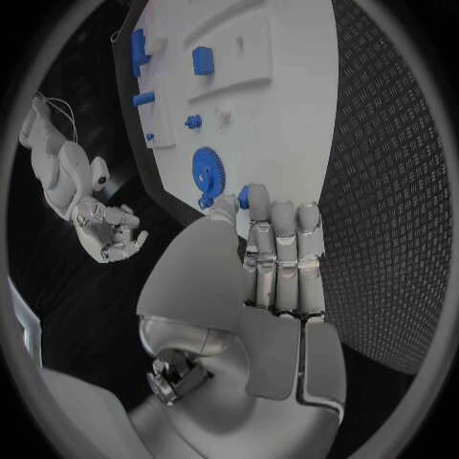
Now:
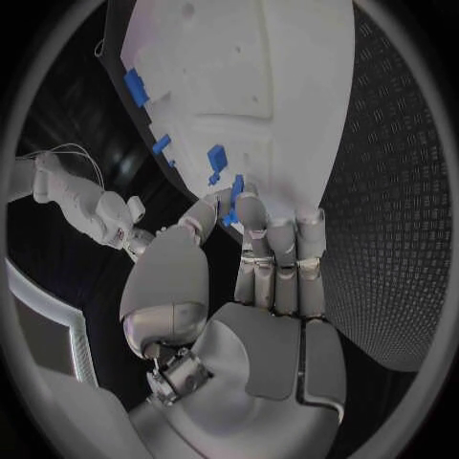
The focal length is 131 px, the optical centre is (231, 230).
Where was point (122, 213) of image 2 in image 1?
[82, 165]
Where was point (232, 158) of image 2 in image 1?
[222, 61]
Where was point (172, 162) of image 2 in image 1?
[150, 135]
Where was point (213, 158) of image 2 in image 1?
[200, 54]
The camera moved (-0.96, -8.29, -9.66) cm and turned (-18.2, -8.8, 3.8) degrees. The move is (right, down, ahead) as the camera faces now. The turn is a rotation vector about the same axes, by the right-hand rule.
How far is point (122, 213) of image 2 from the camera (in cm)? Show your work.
Same point in image 1: (82, 165)
Lens distortion: too large to triangulate
Depth: about 23.2 cm
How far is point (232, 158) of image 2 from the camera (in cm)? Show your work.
Same point in image 1: (222, 61)
Lens distortion: too large to triangulate
Depth: about 13.7 cm
